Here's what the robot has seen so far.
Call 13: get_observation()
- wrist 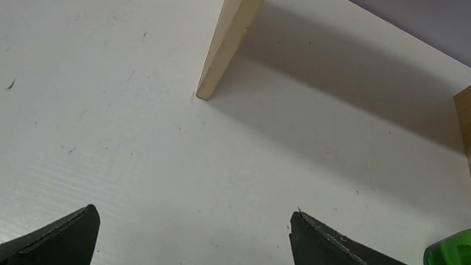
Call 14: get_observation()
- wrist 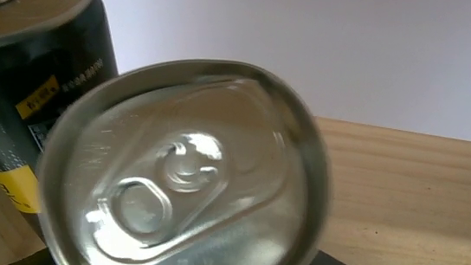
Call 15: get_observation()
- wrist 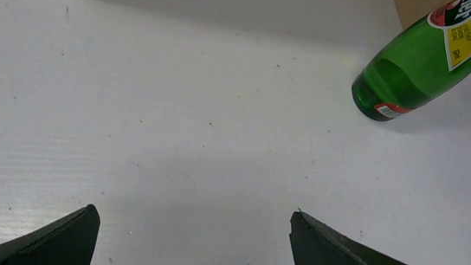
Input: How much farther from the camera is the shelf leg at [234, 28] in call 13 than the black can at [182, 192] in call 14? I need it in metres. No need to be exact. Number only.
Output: 0.19
